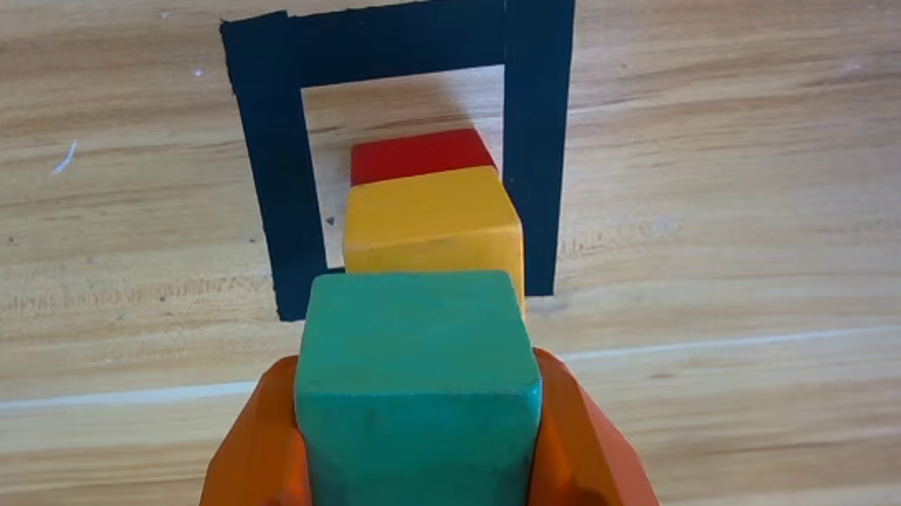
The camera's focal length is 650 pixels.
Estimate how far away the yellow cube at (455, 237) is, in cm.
14.3
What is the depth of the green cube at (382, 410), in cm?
10.7
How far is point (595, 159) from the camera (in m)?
0.212
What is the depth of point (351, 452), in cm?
11.3
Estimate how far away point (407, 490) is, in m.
0.117
